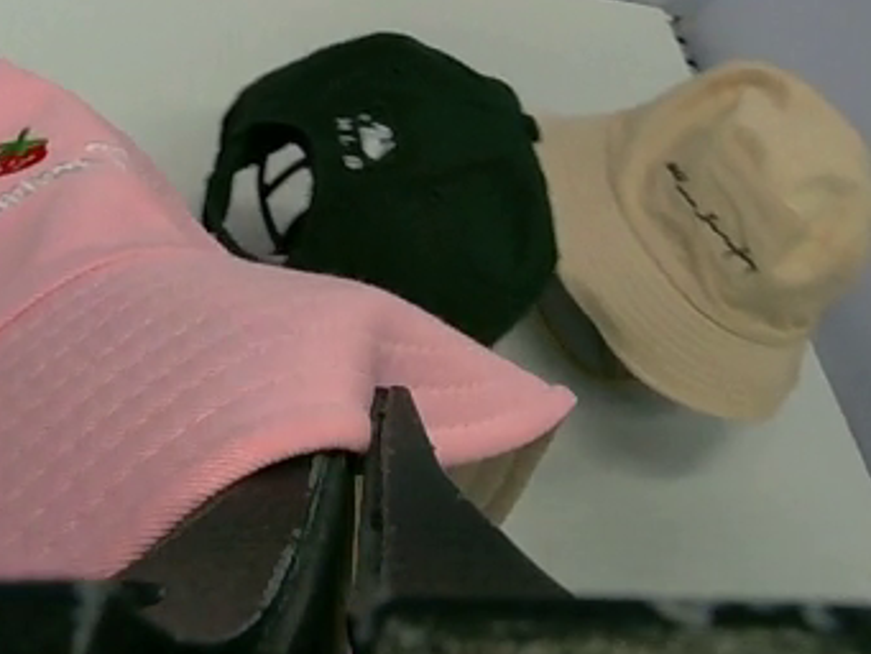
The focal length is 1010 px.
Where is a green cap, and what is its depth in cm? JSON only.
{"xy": [430, 210], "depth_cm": 44.3}
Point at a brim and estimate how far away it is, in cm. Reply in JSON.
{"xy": [708, 369], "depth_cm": 66.4}
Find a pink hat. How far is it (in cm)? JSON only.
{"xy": [6, 415], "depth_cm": 13.1}
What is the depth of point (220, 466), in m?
0.115
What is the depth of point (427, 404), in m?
0.156
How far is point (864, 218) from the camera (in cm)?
63.3
